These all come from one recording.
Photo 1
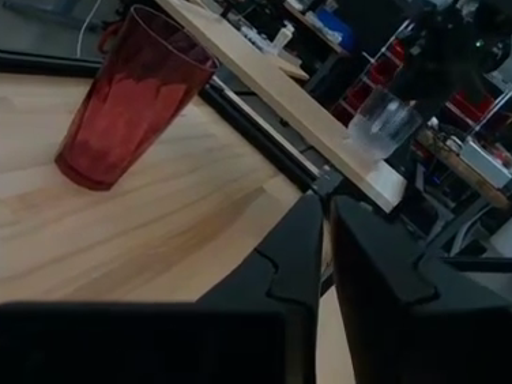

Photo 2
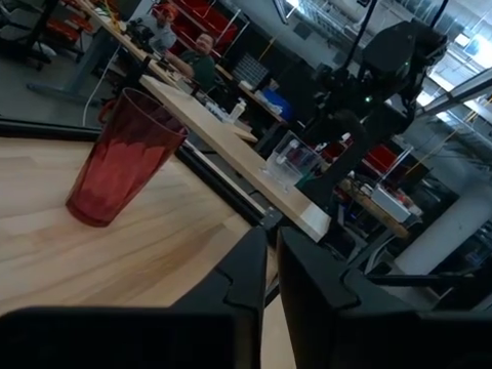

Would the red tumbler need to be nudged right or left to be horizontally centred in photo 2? Right
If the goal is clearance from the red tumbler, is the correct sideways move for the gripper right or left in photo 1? Right
